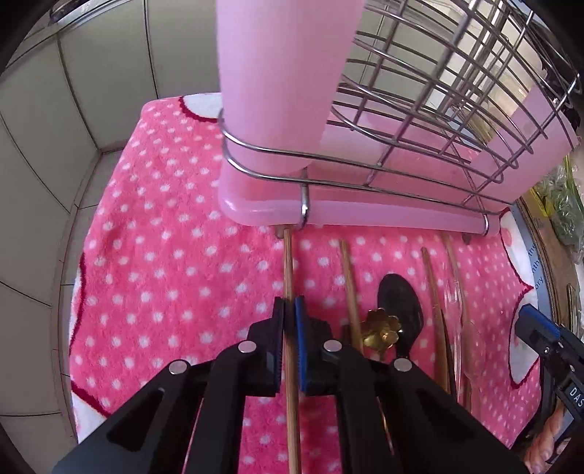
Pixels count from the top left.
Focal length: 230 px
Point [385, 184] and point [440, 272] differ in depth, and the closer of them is point [385, 184].
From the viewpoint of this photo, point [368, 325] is 12.7 cm away.
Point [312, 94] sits 7.9 cm from the camera.
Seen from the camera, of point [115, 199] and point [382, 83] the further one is point [382, 83].
